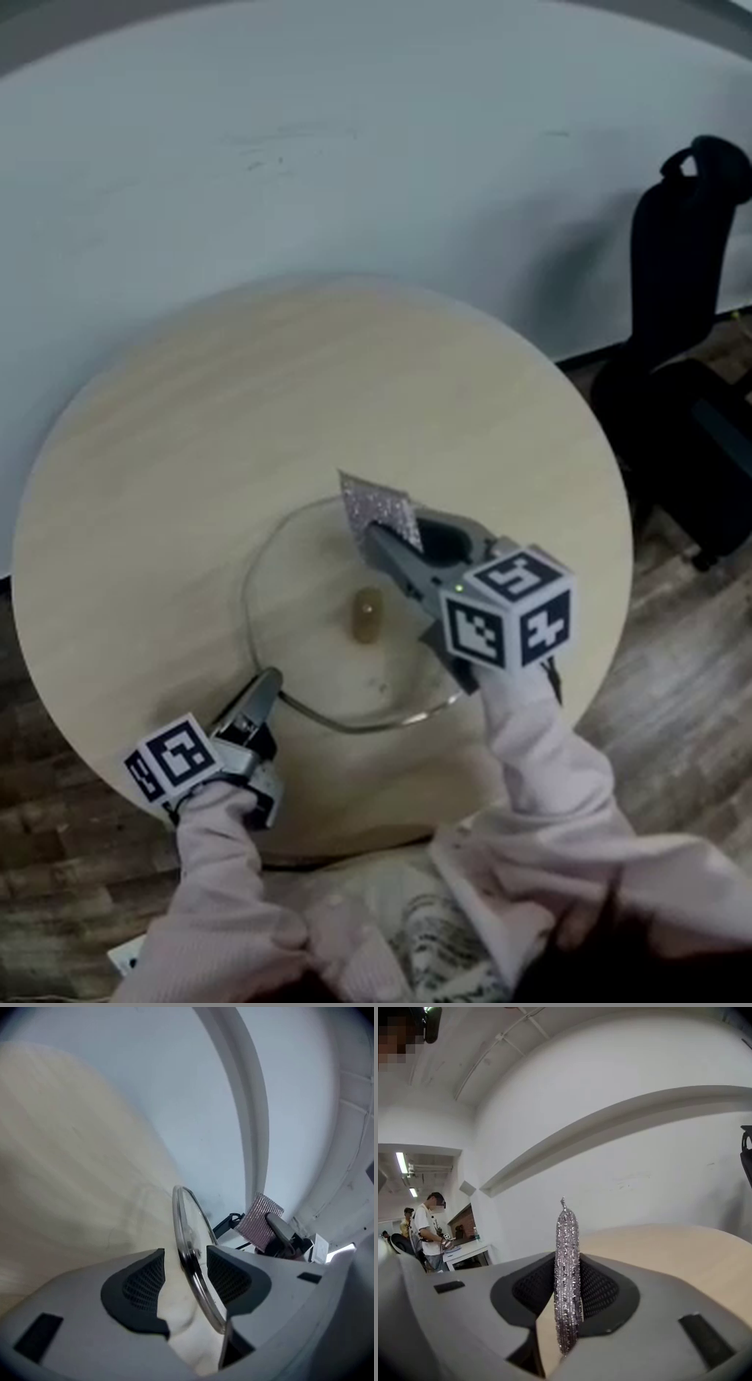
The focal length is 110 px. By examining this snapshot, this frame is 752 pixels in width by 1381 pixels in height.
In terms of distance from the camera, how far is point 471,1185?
1.265 metres

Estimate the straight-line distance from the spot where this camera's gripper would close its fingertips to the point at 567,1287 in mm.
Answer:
41

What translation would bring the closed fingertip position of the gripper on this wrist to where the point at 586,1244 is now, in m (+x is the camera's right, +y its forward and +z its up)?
(0.126, 0.485, -0.238)

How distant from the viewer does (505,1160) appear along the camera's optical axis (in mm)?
978

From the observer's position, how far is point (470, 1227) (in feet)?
7.328

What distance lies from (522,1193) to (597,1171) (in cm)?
76.9

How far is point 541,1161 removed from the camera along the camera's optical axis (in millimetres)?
956

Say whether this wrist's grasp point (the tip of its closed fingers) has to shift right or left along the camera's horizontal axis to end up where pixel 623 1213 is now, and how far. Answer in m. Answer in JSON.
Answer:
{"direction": "right", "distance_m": 0.393}

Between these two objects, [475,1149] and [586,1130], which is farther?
[475,1149]

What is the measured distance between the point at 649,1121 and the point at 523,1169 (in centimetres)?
112.4

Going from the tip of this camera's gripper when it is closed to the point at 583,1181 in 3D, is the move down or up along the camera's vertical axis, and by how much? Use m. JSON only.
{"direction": "up", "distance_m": 0.142}

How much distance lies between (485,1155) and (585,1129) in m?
1.249

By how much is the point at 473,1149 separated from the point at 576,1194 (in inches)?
68.55

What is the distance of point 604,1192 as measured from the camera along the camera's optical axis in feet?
2.370

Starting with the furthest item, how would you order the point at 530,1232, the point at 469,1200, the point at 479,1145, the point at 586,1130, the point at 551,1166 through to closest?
the point at 469,1200 > the point at 479,1145 > the point at 530,1232 > the point at 551,1166 > the point at 586,1130

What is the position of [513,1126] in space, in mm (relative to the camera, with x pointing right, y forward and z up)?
(-491, 903, 640)

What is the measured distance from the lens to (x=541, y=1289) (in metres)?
0.068

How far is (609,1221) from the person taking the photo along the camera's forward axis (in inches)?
28.40

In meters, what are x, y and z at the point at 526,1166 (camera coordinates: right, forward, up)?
(-0.381, 1.048, 0.271)

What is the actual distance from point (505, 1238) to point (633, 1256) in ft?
5.107

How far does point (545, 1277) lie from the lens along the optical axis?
75 millimetres

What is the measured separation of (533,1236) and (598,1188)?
0.811 metres

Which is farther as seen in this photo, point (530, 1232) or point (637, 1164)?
point (530, 1232)

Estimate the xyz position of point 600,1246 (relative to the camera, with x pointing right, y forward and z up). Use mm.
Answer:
(179, 513, -270)

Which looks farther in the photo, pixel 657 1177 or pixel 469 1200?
pixel 469 1200

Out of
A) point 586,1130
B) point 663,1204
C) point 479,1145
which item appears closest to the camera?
point 663,1204

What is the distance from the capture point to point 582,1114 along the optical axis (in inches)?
23.27
